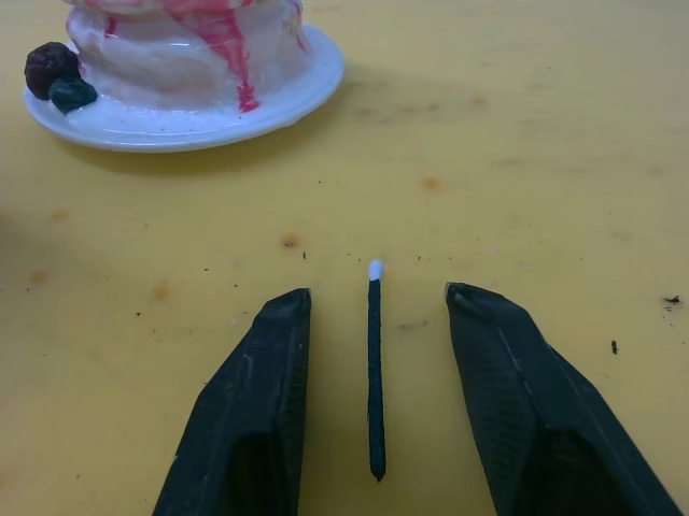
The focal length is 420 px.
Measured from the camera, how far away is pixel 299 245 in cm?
12.0

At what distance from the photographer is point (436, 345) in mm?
99

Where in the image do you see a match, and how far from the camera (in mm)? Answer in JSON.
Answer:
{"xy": [373, 366], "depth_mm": 95}

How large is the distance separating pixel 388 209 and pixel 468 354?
0.195 feet

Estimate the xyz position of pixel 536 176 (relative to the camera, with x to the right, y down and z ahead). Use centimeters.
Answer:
(6.6, -2.8, 14.5)

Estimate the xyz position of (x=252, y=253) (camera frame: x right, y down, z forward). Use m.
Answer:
(-0.026, -0.001, 0.118)

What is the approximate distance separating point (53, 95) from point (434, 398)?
156 millimetres

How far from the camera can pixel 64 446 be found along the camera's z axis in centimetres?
8.2

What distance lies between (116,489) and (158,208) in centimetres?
8.0

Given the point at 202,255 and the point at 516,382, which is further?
the point at 202,255

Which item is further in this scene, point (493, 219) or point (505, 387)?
point (493, 219)

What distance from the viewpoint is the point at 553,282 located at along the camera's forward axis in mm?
113

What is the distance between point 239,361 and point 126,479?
0.035m

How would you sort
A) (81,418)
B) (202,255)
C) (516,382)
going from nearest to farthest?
(516,382), (81,418), (202,255)

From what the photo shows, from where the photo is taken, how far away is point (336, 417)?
8.7cm

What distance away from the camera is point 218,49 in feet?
0.437

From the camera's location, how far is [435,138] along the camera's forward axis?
0.526 feet

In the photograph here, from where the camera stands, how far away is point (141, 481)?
7.8 cm
